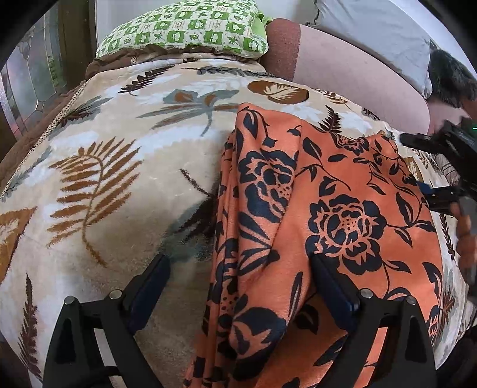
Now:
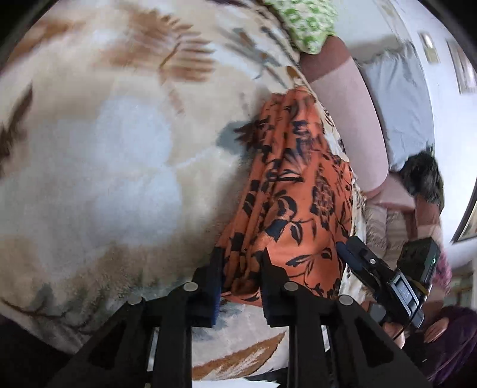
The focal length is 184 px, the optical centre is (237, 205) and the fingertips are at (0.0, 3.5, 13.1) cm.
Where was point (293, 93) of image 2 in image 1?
[236, 121]
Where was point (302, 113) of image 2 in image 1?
[245, 143]
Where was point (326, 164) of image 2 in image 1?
[341, 168]
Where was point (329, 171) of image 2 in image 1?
[349, 175]
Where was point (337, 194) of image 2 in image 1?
[378, 197]
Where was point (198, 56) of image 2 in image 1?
[121, 171]
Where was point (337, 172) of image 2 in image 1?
[367, 162]
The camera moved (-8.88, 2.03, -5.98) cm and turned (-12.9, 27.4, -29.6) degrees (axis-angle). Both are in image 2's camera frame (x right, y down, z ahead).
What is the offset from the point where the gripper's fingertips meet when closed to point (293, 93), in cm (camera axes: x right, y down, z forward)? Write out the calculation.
Match in image 1: (236, 121)
Lens distortion: too large to triangulate
Depth ≈ 18.0 cm
Right of the camera ≈ 6.6 cm
Down from the camera ≈ -13.2 cm
Offset = (right, down, depth) - fingertips = (6.6, -13.2, 18.0) - (0.0, 3.5, 13.1) = (6.6, -16.7, 4.9) cm
Would the fingertips close on that exact spot? no
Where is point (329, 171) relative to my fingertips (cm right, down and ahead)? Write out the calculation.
Match in image 1: (349, 175)
Lens distortion: significant, but it mostly cancels in the depth
Without the rotation = (349, 175) rotated by (12.9, -27.4, 29.6) degrees = (264, 172)
Disparity in x = 264 - 329 = -65 px
Pixels from centre = 264 - 237 = 27 px
Depth = (focal length × move right - pixels from centre × move ahead) / disparity = (184 × (-8.88) - 27 × (-5.98)) / (-65) = (-1633.92 - (-161.46)) / (-65) = -1472.46 / (-65) = 22.7 cm
Right of the camera ≈ 12.6 cm
Down from the camera ≈ -4.6 cm
Offset = (right, down, depth) - fingertips = (12.6, -4.6, 22.7) - (0.0, 3.5, 13.1) = (12.6, -8.1, 9.6) cm
Would the fingertips close on that exact spot? no
